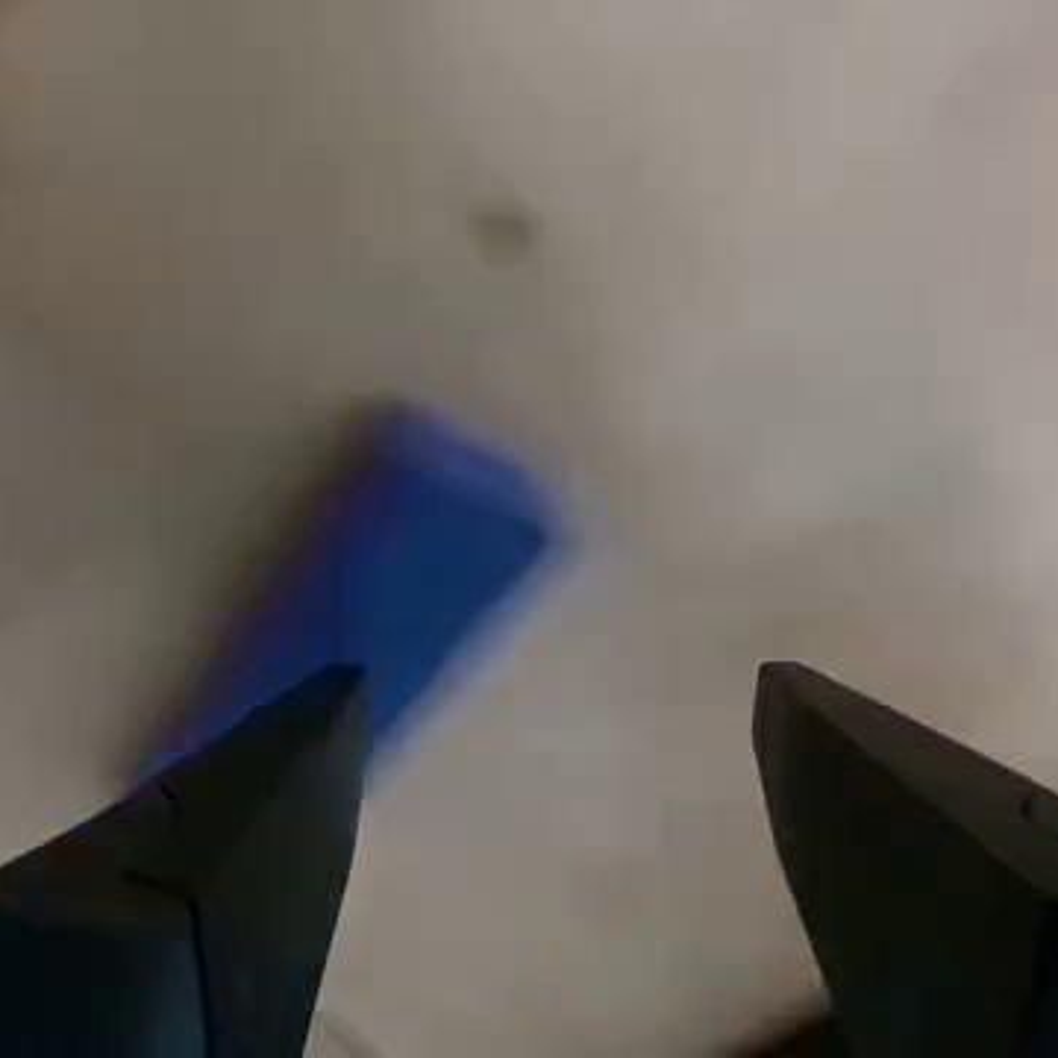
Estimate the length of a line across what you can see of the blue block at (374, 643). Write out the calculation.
Actual span ≈ 2.8 cm
Endpoints: (272, 573), (434, 684)
Span in pixels = sqrt((434 - 272)^2 + (684 - 573)^2) = 196 px
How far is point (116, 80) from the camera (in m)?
0.09
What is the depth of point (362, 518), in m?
0.12
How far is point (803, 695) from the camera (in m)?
0.09
